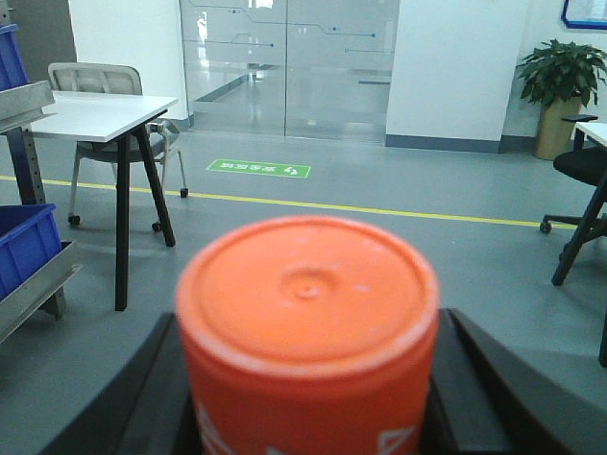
Where in the image can you see a potted plant? -> [558, 70]
I need to know: is the point at [203, 393] over 0.1m from the camera? (yes/no) -> No
i need the depth for the point at [498, 35]
Tell me briefly. -> Roughly 3.67m from the viewpoint.
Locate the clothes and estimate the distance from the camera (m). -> I can't see the clothes here.
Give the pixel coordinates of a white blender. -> I don't see any white blender in this image.
